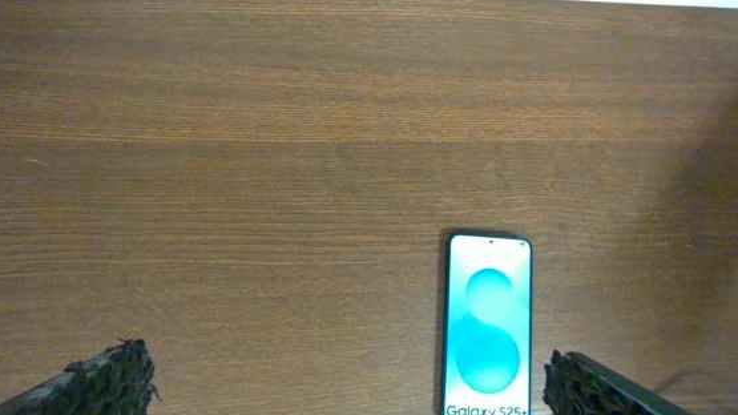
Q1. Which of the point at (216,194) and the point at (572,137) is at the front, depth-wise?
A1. the point at (216,194)

